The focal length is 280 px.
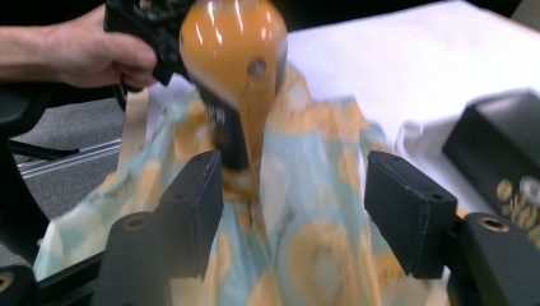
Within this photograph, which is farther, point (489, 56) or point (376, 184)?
point (489, 56)

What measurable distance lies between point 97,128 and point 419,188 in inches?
62.90

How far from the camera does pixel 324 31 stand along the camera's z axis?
41.6 centimetres

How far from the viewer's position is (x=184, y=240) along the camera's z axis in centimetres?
7.2

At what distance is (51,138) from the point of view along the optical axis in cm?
135.3

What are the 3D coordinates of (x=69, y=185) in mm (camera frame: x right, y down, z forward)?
(-826, 136, 1134)

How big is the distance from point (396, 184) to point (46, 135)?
1730mm

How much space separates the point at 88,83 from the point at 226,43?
0.211 metres

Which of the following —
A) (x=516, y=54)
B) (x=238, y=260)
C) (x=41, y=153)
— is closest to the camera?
(x=238, y=260)

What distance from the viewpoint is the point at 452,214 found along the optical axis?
0.070m

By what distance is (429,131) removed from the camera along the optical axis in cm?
21.8

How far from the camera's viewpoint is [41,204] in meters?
1.081

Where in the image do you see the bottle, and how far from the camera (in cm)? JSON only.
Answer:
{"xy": [232, 58], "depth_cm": 13.7}

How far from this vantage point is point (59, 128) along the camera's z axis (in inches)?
55.31

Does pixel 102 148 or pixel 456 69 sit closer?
pixel 456 69

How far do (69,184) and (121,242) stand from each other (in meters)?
1.344

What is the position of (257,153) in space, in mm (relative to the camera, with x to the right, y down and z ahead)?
(-8, 1, 190)

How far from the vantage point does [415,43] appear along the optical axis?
368 mm
